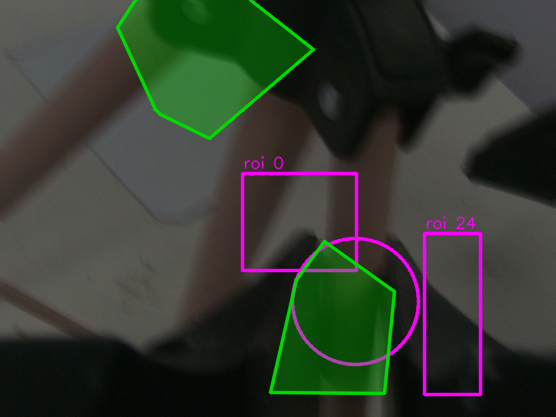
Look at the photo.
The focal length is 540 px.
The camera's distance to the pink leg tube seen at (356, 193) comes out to 111 millimetres.
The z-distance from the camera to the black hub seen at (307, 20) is 105 millimetres.
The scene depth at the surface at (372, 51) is 98 millimetres.
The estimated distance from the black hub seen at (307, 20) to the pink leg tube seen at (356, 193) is 36 millimetres.
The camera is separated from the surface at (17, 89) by 438 millimetres.
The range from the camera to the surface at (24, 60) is 456 millimetres.
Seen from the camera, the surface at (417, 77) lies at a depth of 99 millimetres.
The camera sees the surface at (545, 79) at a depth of 653 millimetres.
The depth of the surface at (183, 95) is 479 millimetres.
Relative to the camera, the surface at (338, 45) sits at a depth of 103 millimetres.
